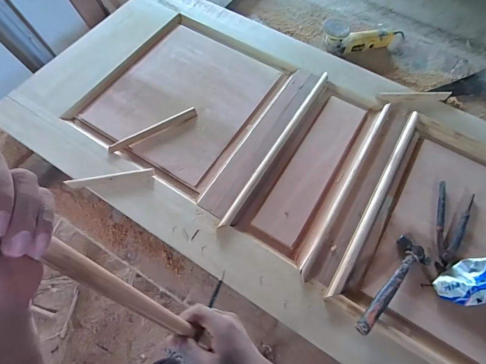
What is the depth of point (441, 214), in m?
0.672
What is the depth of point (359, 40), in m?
0.959
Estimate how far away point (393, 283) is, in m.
0.571
